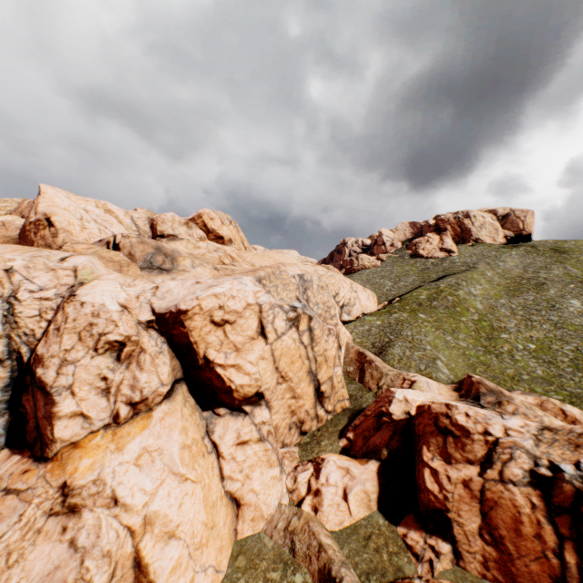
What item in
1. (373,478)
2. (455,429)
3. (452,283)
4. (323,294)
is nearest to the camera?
(455,429)

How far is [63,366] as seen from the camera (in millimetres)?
18391

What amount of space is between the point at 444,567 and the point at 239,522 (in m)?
11.7

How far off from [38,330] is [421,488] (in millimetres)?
28414

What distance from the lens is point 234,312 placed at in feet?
74.0

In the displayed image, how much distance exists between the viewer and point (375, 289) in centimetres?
7381

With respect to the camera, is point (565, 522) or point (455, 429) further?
point (455, 429)

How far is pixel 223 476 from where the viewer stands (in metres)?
19.4

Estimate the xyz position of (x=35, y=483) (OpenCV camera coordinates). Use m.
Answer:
(-13.22, 9.88, 15.02)

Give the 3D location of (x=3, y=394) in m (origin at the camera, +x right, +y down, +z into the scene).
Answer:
(-20.00, 7.17, 20.22)

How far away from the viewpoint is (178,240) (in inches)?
1395

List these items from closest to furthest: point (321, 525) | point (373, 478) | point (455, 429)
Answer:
point (321, 525), point (455, 429), point (373, 478)

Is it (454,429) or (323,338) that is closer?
(454,429)

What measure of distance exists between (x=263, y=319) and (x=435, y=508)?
54.0ft

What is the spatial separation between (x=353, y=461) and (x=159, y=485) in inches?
553

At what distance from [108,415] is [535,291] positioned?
69.9 m

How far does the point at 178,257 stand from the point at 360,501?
88.1 feet

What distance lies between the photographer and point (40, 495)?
14.7 m

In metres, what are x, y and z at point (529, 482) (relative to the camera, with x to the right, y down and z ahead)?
(12.71, 10.18, 15.55)

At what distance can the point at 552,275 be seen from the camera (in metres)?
62.0

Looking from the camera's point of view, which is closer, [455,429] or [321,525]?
[321,525]

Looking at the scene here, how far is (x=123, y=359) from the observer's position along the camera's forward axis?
19.2 metres

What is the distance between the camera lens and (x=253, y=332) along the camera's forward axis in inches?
920
